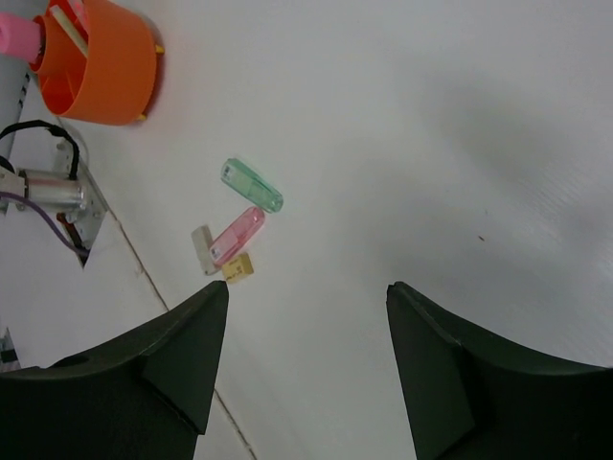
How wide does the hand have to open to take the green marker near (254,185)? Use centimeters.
I'd say 2.6 centimeters.
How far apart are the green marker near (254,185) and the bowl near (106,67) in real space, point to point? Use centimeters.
Around 22.1 centimeters, point to point.
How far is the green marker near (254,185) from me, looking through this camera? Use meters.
Somewhere near 0.372 meters.
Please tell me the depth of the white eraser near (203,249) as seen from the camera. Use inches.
16.7 inches from the camera.
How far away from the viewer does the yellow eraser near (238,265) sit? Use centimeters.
It's 38.8 centimeters away.
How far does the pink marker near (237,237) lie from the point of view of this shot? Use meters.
0.389 meters from the camera.
